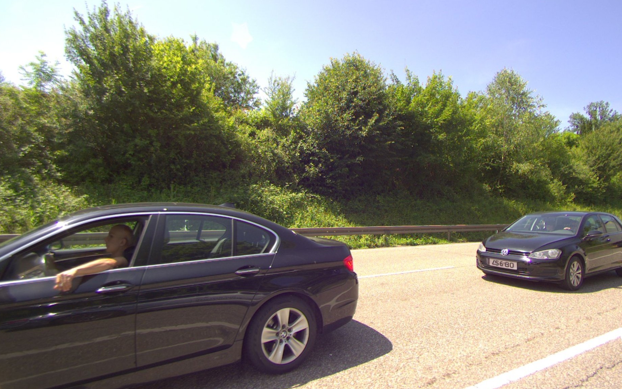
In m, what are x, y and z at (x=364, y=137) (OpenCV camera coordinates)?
(2.70, -2.78, 16.69)

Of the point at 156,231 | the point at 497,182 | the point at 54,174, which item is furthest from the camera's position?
the point at 497,182

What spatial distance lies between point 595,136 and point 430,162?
78.9 feet

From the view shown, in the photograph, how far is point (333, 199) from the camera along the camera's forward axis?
16.1 metres

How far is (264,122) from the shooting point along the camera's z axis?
1776cm

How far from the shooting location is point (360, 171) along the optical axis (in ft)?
60.0

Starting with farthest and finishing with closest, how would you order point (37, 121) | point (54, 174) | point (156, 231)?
1. point (37, 121)
2. point (54, 174)
3. point (156, 231)

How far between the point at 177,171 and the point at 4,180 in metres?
5.19

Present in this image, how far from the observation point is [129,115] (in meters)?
13.1

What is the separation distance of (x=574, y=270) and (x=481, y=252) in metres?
1.61

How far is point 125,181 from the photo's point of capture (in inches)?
502

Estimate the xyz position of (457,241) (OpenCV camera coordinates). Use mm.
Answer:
(6255, 1937, 14105)

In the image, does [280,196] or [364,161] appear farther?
[364,161]

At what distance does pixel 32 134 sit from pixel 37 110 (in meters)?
0.89

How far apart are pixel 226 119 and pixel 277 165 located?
3109 mm

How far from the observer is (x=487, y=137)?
77.1 feet

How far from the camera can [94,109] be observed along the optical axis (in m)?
12.2

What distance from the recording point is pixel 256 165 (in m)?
15.7

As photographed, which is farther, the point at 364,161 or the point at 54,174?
the point at 364,161

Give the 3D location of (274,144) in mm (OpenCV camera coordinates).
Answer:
(-1845, -2395, 16666)

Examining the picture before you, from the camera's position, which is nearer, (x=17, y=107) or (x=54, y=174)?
(x=54, y=174)

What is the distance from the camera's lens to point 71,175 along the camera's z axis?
40.1 ft

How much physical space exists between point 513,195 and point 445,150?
9989mm
